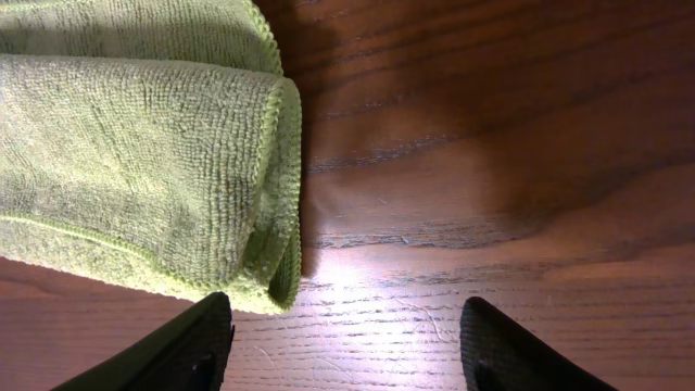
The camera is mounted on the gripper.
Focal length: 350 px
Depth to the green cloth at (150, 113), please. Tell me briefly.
Somewhere near 10.5 centimetres.

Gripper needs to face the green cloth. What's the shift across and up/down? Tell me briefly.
About 5.8 centimetres left and 4.9 centimetres up.

